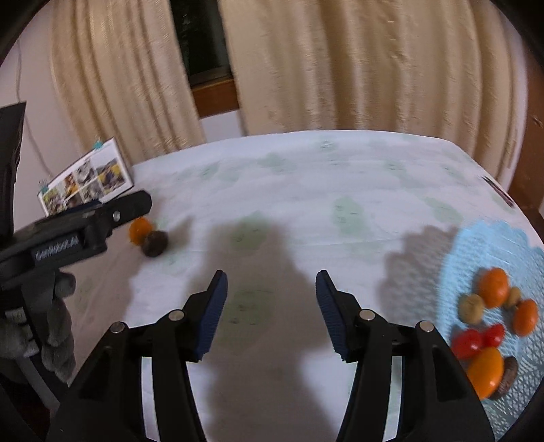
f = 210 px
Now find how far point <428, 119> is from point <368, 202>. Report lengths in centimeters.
64.5 cm
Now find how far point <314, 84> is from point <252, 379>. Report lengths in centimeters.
61.3 cm
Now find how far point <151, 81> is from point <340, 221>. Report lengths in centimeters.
67.0 cm
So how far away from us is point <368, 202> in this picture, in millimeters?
256 mm
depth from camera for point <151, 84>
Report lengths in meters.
0.468 m
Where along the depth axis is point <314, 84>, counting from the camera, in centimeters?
46.5 cm
